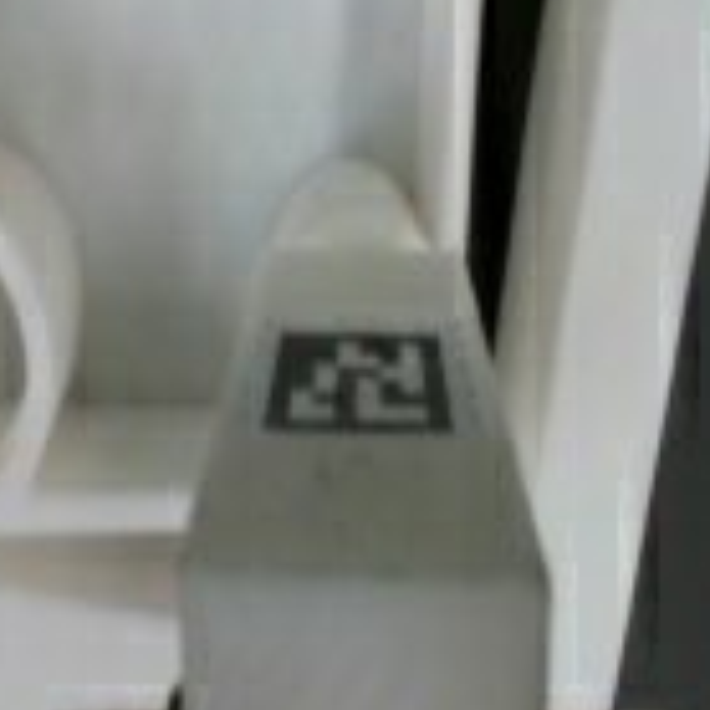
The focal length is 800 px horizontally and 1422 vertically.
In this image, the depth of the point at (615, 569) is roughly 14.6 centimeters.
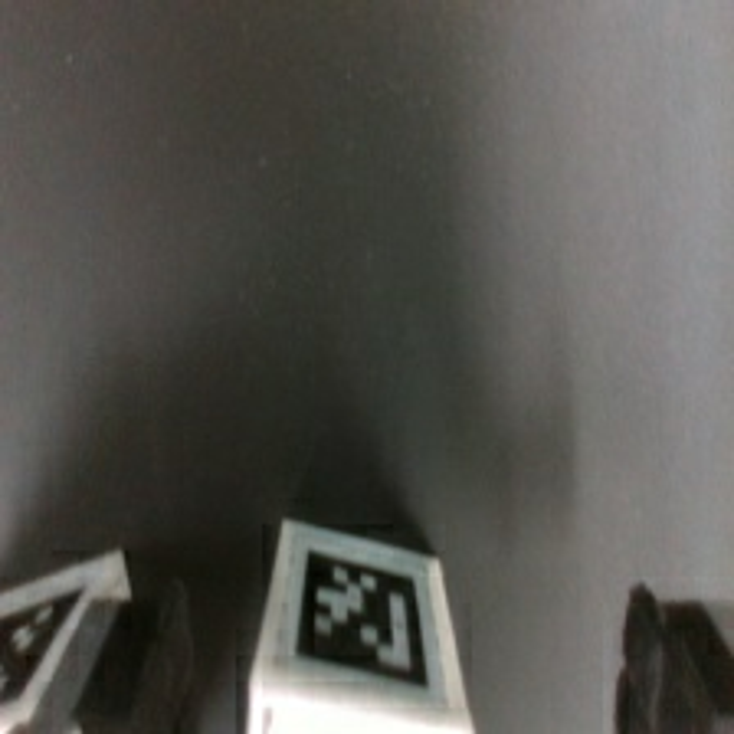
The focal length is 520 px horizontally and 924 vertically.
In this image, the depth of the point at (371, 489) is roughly 9.9 centimeters.
